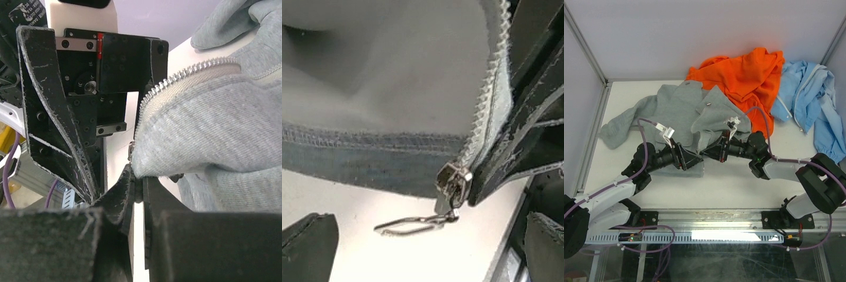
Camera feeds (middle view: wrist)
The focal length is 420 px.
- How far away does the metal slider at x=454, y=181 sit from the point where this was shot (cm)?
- Roughly 13.1 cm.
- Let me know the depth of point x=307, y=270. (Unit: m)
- The depth is 0.119 m.
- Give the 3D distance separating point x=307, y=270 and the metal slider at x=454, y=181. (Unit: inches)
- About 2.0 in apart.
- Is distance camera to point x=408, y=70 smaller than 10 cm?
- No.
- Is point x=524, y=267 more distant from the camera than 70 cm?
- No.
